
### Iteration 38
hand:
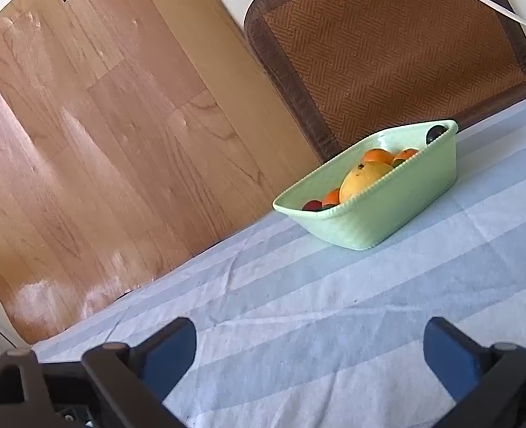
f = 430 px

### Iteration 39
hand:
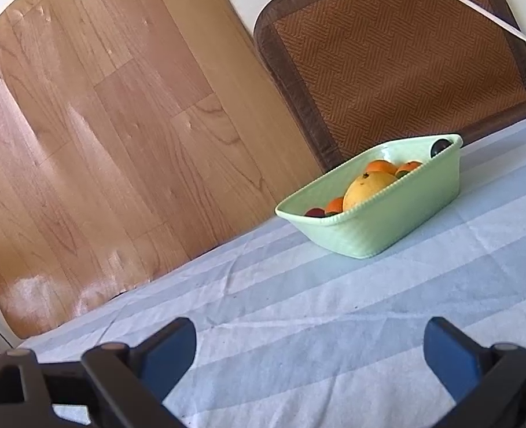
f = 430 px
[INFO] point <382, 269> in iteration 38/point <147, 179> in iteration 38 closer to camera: point <382, 269> in iteration 38
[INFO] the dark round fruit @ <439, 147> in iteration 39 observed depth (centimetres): 40.1
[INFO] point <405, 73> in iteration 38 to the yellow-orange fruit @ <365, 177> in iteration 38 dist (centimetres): 30.5
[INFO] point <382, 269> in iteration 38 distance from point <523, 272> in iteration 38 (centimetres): 12.2
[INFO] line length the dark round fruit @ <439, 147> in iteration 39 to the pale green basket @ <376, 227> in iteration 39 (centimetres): 11.6
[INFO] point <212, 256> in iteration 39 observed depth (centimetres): 68.5
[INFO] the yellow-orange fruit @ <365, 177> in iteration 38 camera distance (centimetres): 37.5
